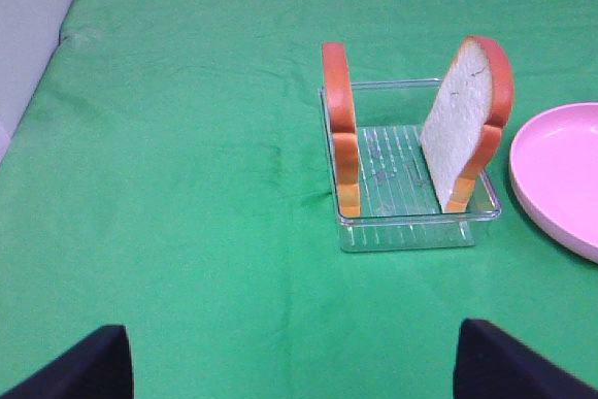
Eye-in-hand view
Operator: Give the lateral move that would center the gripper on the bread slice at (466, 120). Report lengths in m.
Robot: 0.151 m right
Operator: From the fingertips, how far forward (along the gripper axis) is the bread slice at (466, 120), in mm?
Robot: 326 mm
